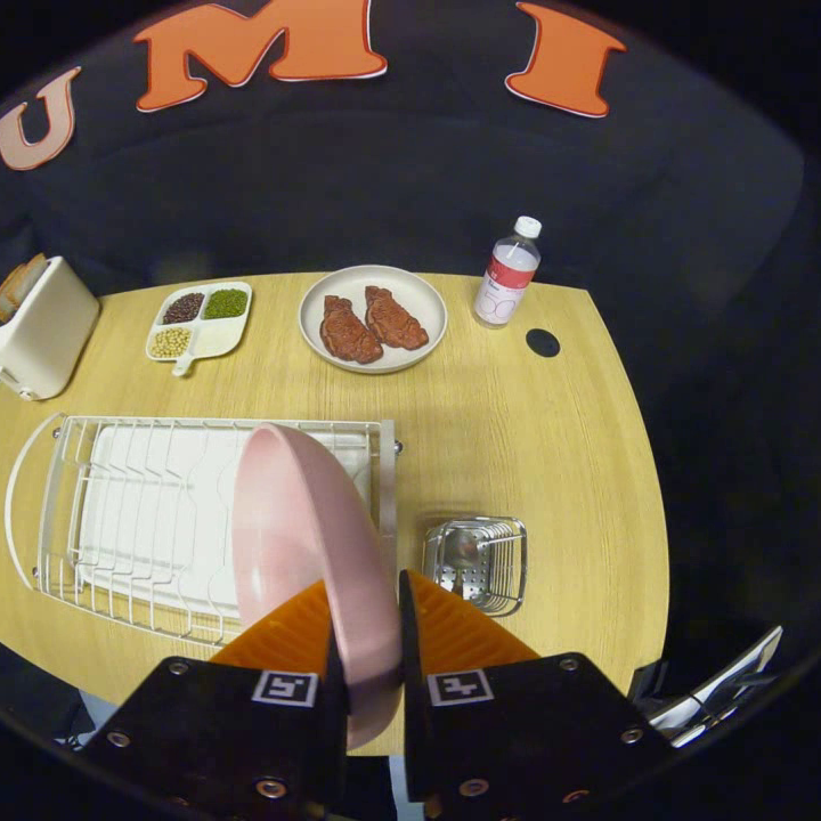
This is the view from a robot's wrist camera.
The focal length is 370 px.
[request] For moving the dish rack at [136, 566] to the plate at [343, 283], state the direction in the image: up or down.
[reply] up
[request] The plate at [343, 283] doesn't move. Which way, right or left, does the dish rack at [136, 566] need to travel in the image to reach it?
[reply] right
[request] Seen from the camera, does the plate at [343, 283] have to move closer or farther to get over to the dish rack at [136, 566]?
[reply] closer
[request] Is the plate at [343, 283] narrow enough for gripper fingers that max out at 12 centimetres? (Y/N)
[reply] N
